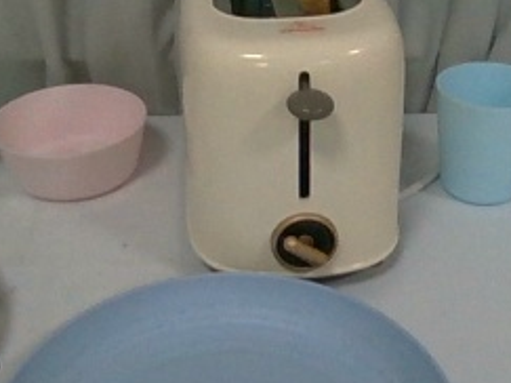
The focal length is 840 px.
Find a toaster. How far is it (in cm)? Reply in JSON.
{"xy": [289, 154], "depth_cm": 47.2}
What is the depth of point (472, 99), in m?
0.622
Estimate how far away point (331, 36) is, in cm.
45.8
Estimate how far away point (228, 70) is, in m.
0.456
